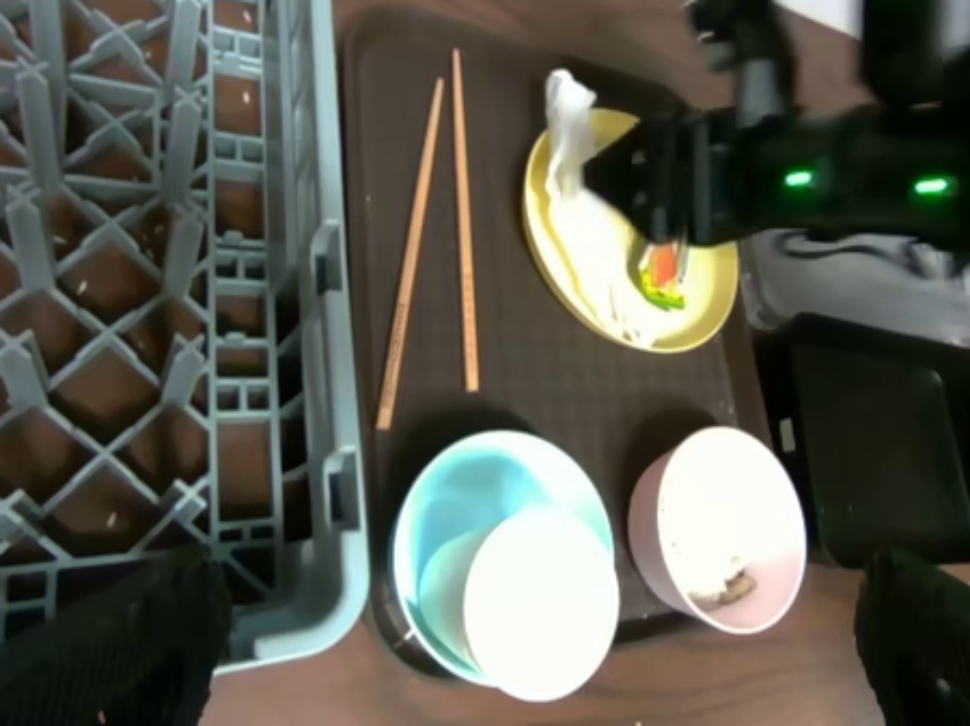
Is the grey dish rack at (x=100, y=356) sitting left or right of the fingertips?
left
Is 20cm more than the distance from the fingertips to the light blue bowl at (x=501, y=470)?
nope
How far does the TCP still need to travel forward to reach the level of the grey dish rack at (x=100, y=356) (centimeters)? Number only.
20.7
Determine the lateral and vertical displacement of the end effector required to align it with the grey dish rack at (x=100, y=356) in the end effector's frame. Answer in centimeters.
19.5 left; 7.3 down
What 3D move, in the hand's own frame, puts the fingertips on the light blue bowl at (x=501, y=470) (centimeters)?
1.7 left; 15.6 down; 23.5 forward
